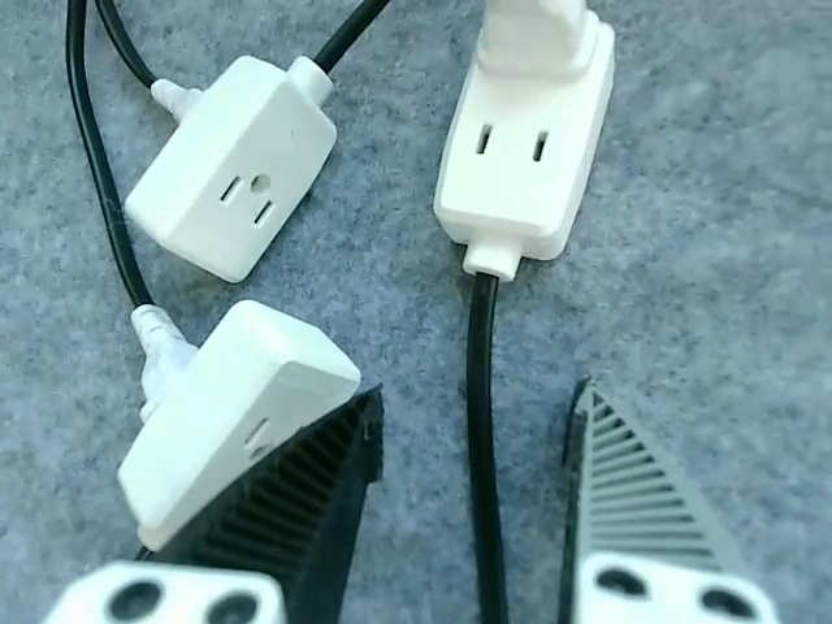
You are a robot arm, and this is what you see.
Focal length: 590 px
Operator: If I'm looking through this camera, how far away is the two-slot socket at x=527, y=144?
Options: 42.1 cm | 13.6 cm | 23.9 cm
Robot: 13.6 cm
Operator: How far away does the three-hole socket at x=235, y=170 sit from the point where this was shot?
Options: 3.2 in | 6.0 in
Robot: 6.0 in
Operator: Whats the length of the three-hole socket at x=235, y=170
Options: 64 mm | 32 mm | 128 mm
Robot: 64 mm
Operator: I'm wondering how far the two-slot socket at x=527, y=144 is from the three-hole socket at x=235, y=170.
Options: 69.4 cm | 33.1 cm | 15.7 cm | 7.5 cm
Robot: 7.5 cm
